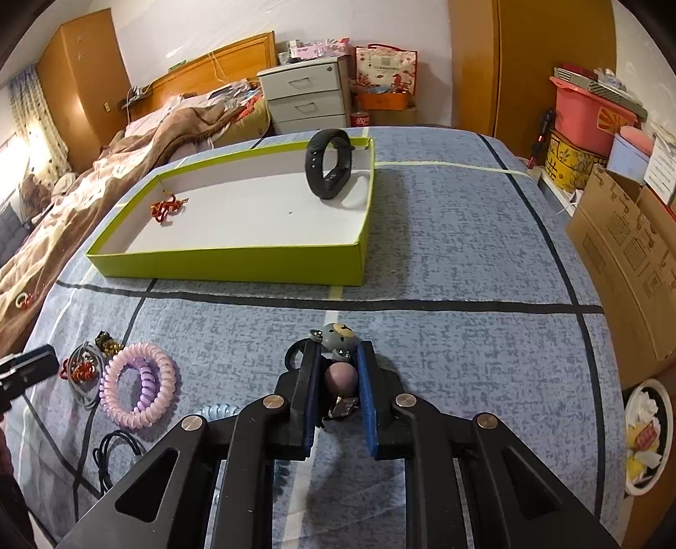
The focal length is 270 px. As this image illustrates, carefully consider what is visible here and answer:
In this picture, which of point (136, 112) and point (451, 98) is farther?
point (136, 112)

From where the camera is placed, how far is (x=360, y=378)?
0.320ft

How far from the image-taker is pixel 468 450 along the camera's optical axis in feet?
0.194

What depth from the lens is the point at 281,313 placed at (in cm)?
14.8

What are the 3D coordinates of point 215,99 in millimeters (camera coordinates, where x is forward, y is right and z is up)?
(1152, -687, 996)

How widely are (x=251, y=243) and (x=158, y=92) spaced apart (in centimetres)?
227.4

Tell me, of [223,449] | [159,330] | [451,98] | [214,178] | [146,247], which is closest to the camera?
[223,449]

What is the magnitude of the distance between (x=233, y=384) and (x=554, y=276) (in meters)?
0.207

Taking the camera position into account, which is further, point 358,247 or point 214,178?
point 214,178

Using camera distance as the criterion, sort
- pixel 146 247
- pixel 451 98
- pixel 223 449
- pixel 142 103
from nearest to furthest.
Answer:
pixel 223 449, pixel 146 247, pixel 451 98, pixel 142 103

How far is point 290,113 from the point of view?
45.67 inches

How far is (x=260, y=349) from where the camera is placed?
13.5 centimetres

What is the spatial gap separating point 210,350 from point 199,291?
49 millimetres

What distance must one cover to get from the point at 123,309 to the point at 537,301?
0.303 m

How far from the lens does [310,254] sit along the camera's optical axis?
13.8cm

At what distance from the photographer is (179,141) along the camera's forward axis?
0.676 m

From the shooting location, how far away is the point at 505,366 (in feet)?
0.353

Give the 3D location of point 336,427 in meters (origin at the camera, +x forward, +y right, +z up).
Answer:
(0.105, 0.000, -0.068)

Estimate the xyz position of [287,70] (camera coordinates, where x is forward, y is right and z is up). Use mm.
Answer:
(970, -234, 963)

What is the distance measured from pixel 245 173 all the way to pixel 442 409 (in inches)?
11.00

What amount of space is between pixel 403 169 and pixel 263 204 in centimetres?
13.6

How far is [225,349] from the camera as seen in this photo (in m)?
0.137

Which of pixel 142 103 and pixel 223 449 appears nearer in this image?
pixel 223 449
